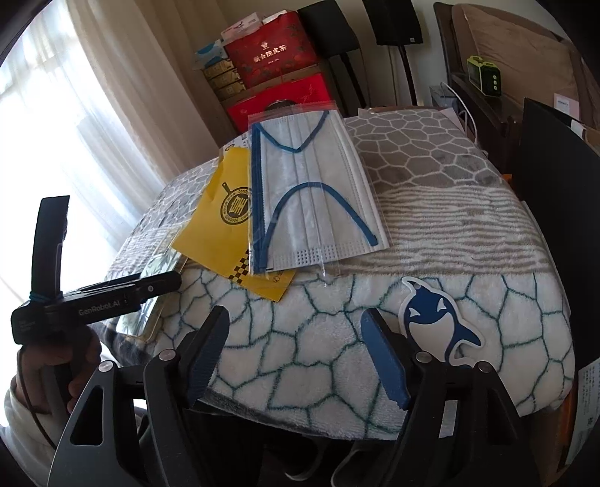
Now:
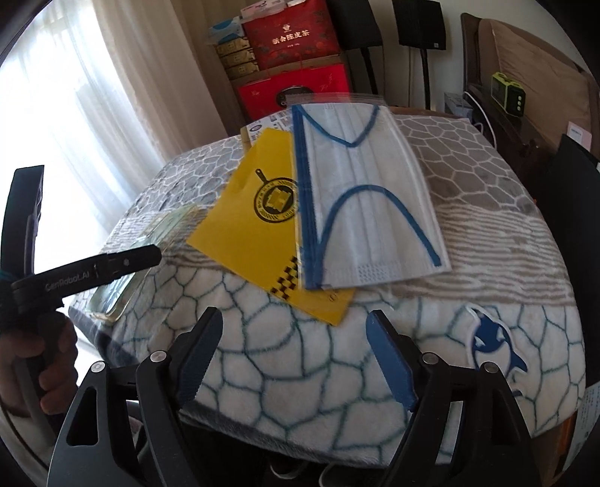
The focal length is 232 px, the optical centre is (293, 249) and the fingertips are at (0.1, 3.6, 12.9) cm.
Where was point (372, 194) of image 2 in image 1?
[312, 190]
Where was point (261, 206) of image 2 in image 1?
[225, 212]
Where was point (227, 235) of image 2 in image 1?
[200, 238]
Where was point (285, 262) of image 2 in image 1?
[241, 254]
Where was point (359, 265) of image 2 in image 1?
[298, 251]
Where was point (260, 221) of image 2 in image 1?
[224, 224]
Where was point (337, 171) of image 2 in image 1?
[283, 175]
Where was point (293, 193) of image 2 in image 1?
[249, 198]
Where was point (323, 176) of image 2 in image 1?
[271, 181]
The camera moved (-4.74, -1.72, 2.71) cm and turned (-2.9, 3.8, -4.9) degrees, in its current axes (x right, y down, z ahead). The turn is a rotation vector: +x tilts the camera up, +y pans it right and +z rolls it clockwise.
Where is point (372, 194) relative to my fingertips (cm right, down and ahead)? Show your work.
In image 1: (312, 190)
Lens distortion: small
Corrected for the turn = (312, 190) rotated by (2.9, -3.8, 4.9) degrees = (302, 179)
Disparity in x = 302 - 372 = -70 px
Pixels from centre = 302 - 293 = 9 px
Depth = (focal length * move right - pixels from centre * move ahead) / disparity = (232 * (-4.74) - 9 * 2.71) / (-70) = (-1099.68 - 24.39) / (-70) = -1124.07 / (-70) = 16.1 cm
Right of the camera ~ 5.8 cm
Down from the camera ~ -4.0 cm
Offset = (right, down, depth) - fingertips = (5.8, -4.0, 16.1) - (0.1, 3.6, 12.9) = (5.7, -7.6, 3.2) cm
Between the fingers? no
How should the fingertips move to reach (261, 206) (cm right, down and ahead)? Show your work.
In image 1: (225, 212)
Lens distortion: small
Corrected for the turn = (225, 212) rotated by (2.9, -3.8, 4.9) degrees = (211, 192)
Disparity in x = 211 - 261 = -50 px
Pixels from centre = 211 - 293 = -82 px
Depth = (focal length * move right - pixels from centre * move ahead) / disparity = (232 * (-4.74) - (-82) * 2.71) / (-50) = (-1099.68 - (-222.22)) / (-50) = -877.46 / (-50) = 17.5 cm
Right of the camera = (x - centre x) * depth / focal length = (261 - 293) * 17.5 / 232 = -2.4 cm
Down from the camera = (y - centre y) * depth / focal length = (206 - 249) * 17.5 / 232 = -3.2 cm
Offset = (right, down, depth) - fingertips = (-2.4, -3.2, 17.5) - (0.1, 3.6, 12.9) = (-2.5, -6.8, 4.6) cm
Between the fingers? no
